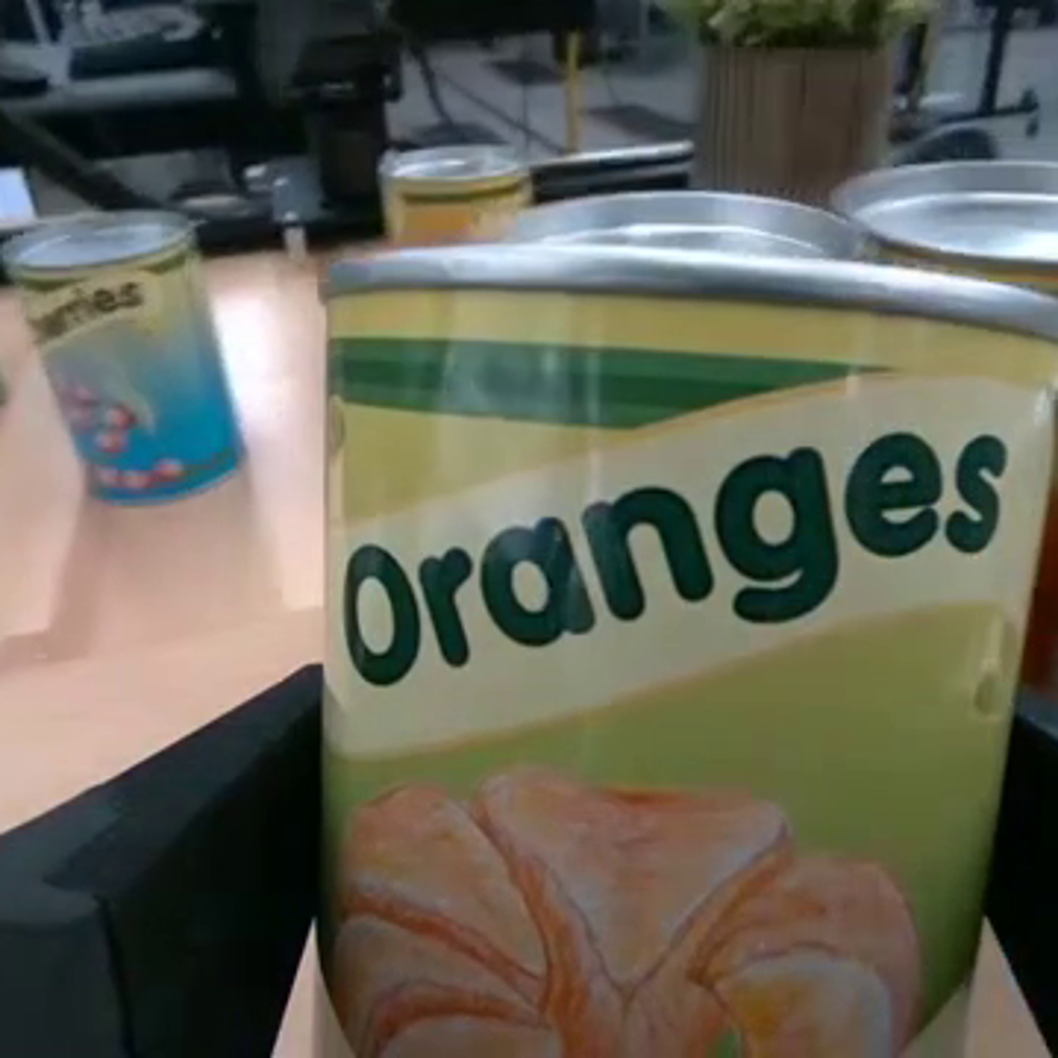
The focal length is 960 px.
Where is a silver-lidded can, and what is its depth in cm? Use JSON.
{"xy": [456, 189], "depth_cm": 40.4}
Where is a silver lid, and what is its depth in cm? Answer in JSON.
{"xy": [1030, 216], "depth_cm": 18.4}
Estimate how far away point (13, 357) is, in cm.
52.0
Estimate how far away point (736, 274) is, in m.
0.06
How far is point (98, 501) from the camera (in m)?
0.39
